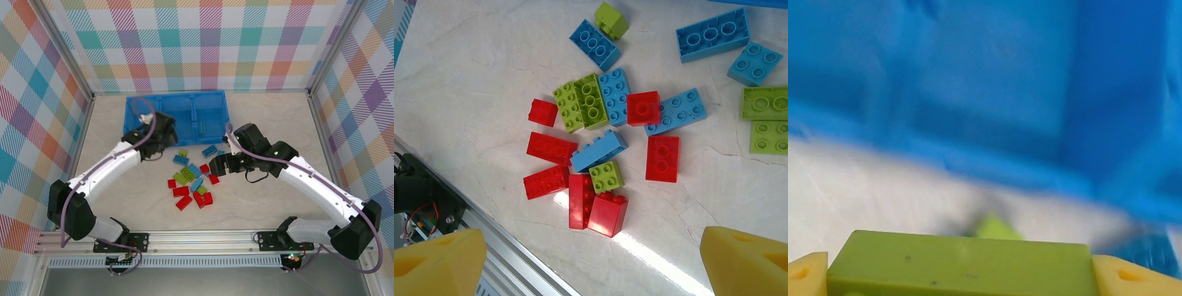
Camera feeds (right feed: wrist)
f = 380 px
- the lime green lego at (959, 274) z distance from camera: 84 millimetres
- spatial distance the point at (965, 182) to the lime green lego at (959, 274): 200 millimetres
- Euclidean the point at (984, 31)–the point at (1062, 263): 252 millimetres
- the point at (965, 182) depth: 284 millimetres
